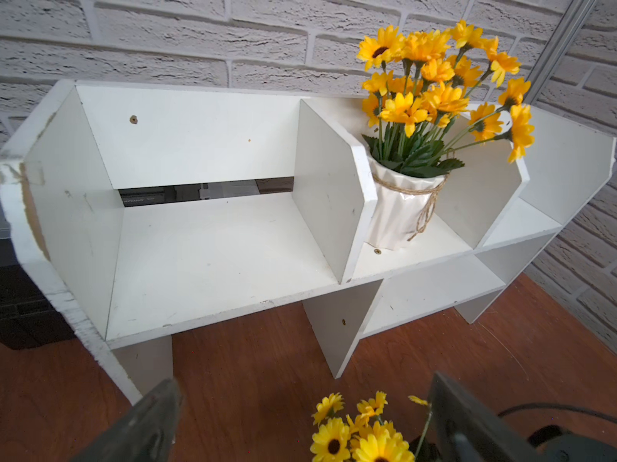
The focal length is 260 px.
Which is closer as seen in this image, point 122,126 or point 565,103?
point 122,126

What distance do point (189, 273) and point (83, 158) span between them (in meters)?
0.109

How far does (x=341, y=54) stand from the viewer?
0.478 m

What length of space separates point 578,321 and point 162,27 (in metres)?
0.966

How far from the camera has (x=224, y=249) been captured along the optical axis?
0.248 m

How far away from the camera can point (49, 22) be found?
1.082ft

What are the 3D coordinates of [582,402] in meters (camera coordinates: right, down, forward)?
(0.481, 0.283, 0.447)

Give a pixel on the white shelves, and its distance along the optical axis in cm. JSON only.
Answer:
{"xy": [216, 256], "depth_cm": 24.2}

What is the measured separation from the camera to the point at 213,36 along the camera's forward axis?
0.399 metres

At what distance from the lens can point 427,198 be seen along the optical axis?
0.823 feet

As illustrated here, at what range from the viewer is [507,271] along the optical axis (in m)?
0.457

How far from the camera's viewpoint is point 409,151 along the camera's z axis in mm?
242

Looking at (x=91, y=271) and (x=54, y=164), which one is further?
(x=91, y=271)

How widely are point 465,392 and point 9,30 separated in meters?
0.560

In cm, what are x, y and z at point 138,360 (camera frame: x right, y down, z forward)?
(-15.8, 11.3, 23.8)

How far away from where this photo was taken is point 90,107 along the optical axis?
201mm

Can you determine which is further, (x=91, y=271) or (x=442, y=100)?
(x=442, y=100)

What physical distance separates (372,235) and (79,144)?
255 mm
